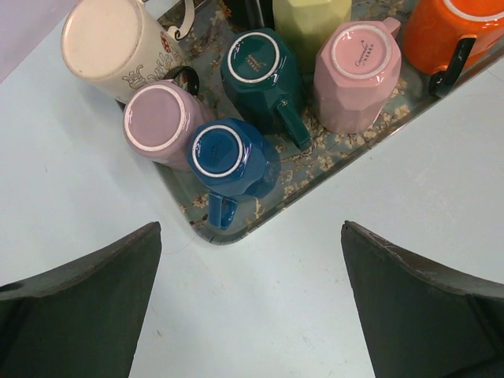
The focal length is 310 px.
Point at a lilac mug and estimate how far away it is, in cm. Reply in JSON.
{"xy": [163, 114], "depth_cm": 31.8}
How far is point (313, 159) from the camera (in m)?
0.366
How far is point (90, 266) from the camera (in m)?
0.092
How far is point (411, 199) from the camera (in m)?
0.343
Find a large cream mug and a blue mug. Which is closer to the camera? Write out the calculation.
Large cream mug: at (116, 47), depth ≈ 30.8 cm
Blue mug: at (231, 157), depth ≈ 26.9 cm
Compare the depths: 26.9 < 30.8
Closer to the camera: blue mug
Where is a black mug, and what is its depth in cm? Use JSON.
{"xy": [246, 15], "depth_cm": 33.9}
